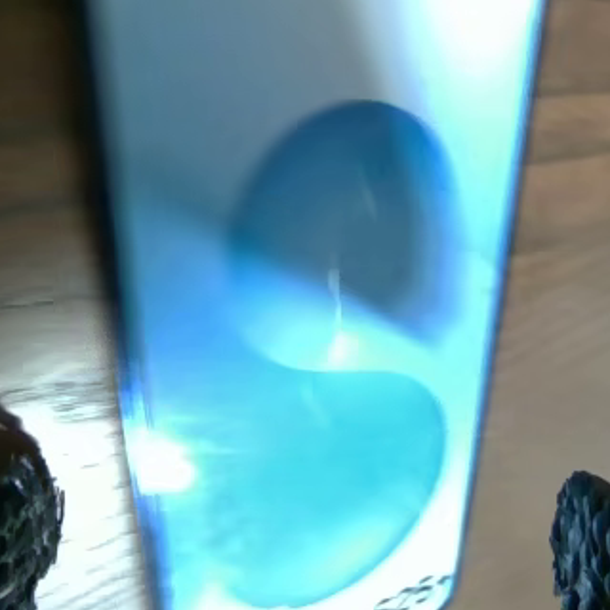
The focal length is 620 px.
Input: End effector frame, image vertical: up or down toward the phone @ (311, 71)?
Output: Up
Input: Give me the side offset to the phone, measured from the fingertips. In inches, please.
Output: 0.1 inches to the right
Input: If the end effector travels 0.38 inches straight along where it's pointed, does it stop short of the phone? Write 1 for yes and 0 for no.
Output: 1
